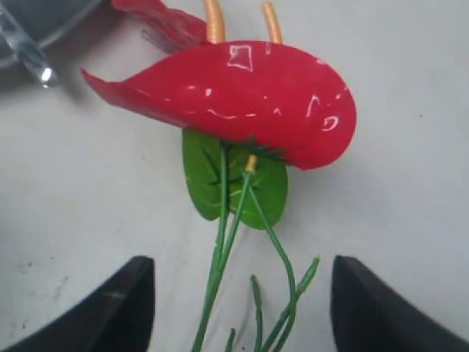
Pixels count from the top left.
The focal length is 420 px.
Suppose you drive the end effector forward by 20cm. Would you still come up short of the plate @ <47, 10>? no
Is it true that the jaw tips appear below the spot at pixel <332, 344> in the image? No.
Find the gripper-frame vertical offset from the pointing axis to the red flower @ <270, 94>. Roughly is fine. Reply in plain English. Moving 4cm up aligns it.
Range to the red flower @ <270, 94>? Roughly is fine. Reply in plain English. Its depth is about 16cm.
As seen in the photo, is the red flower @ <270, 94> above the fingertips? Yes.
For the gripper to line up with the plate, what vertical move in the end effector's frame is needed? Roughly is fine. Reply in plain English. I'd say 7cm up.
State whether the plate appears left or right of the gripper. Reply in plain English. Looks like left.
